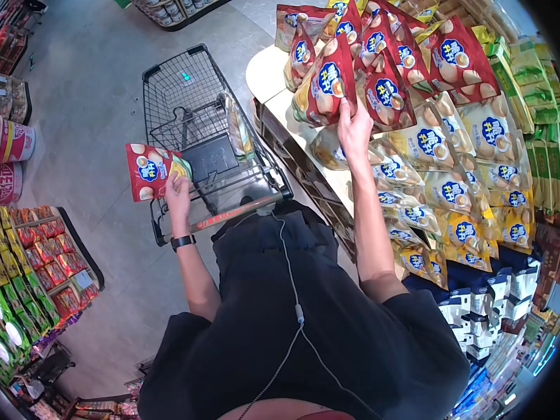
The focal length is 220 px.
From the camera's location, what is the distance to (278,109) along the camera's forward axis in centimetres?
75.1

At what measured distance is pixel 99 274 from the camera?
150.1 centimetres

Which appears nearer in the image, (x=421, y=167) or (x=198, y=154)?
(x=421, y=167)

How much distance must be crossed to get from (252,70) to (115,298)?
2312 millimetres

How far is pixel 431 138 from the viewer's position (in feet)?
1.524

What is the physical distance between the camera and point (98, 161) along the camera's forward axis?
139.7 centimetres

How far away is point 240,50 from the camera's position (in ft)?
4.582

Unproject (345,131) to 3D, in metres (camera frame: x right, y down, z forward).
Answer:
(0.127, -0.149, 0.380)

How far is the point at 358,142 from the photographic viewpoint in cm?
37.6

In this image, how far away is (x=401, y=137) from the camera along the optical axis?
566 mm

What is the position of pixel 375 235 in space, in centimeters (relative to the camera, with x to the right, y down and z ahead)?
(18.9, 5.0, 39.5)

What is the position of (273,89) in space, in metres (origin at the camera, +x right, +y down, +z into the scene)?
(-0.018, -0.462, 0.736)

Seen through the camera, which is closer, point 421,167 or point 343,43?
point 343,43

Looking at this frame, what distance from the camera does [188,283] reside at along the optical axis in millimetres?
437

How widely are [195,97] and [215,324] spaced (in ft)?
3.654

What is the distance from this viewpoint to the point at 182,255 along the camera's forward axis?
0.450 meters

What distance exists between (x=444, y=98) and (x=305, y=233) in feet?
1.832

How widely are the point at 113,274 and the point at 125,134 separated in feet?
4.313

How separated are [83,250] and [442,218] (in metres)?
2.756

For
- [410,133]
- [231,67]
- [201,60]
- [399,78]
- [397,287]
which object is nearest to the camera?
[397,287]

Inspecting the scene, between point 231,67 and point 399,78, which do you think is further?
point 231,67

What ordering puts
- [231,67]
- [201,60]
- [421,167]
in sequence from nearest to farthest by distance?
[421,167]
[201,60]
[231,67]

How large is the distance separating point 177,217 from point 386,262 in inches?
18.67
